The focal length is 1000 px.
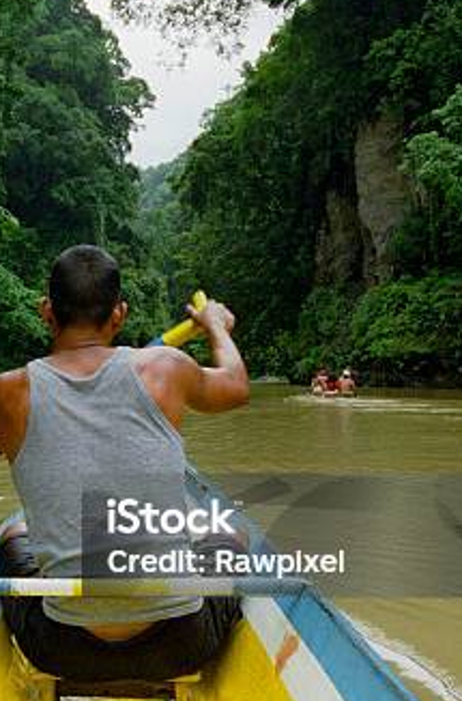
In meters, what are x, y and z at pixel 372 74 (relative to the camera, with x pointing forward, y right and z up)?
(21.12, 3.00, 5.85)

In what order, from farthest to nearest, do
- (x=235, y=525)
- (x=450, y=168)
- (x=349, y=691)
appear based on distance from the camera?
(x=450, y=168)
(x=235, y=525)
(x=349, y=691)

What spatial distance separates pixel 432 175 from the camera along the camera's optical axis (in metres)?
15.2

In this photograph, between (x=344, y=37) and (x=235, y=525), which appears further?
(x=344, y=37)

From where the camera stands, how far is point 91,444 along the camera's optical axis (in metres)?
2.08

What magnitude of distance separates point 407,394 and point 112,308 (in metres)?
15.3

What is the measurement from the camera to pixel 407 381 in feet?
63.5

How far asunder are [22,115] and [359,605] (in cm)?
3140

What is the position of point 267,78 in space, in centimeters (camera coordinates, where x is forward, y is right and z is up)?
(2471, 91, 677)

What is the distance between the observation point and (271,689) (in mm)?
2114

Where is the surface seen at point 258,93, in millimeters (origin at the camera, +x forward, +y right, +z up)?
(25035, 703, 6481)

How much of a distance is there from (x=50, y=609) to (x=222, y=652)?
479 mm

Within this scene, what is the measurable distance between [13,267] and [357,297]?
14.5 m

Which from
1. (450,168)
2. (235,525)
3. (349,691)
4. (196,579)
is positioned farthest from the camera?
(450,168)

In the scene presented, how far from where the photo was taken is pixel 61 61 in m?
35.8

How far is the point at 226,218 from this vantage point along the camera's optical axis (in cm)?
2766

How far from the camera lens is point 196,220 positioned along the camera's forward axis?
32604 millimetres

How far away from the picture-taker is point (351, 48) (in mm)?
22111

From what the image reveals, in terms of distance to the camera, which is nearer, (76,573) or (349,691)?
(349,691)

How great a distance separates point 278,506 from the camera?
584 centimetres

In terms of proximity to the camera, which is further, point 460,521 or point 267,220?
point 267,220

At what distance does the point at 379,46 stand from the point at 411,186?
2972 mm

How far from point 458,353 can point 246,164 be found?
9.26 meters
